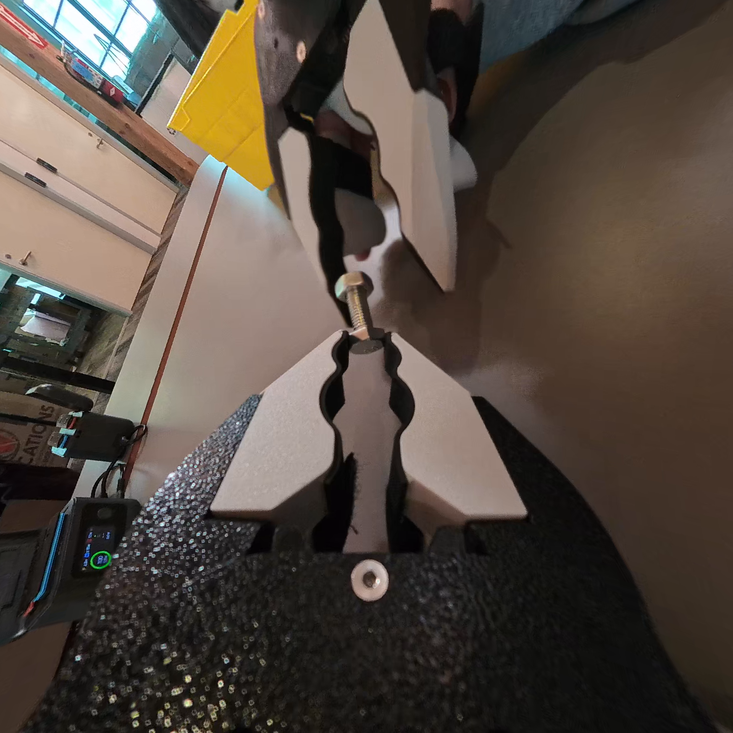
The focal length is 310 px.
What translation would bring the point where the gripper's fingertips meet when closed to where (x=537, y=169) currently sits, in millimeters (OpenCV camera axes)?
(85, -83, 1)

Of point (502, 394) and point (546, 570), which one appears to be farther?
point (502, 394)

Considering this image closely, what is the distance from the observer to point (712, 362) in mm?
92

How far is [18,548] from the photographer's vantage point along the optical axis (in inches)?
9.39

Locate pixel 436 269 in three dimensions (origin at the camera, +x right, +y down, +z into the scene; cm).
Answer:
(2.7, -3.7, 11.7)

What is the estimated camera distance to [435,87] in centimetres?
10.5

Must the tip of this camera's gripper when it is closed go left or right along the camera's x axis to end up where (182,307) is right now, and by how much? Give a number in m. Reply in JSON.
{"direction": "left", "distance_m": 0.246}

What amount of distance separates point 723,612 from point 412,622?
0.088 m

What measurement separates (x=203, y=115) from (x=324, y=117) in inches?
8.44

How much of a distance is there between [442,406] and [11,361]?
2.032 m

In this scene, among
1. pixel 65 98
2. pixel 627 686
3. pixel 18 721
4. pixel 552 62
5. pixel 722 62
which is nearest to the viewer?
pixel 627 686

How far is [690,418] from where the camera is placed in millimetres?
90

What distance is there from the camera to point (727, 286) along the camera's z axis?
0.314 feet

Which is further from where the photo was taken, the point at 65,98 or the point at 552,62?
the point at 65,98

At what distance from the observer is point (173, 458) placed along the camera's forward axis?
27.3 centimetres

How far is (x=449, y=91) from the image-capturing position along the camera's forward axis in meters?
0.142

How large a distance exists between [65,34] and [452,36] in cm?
635.9

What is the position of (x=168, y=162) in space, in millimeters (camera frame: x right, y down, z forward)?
(-1885, -1947, 2929)

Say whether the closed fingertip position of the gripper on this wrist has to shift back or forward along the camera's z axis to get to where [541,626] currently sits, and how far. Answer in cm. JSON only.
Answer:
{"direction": "back", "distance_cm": 10.7}

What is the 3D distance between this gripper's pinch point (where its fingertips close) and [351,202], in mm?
79

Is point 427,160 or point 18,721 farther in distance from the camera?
point 18,721

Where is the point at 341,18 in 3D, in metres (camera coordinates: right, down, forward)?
(-0.010, -0.136, 0.120)

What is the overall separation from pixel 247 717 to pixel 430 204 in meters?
0.130

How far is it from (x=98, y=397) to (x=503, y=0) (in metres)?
4.052

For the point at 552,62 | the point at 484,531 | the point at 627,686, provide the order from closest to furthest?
the point at 627,686
the point at 484,531
the point at 552,62

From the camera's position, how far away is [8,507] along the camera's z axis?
331mm

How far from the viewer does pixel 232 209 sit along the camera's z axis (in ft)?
1.411
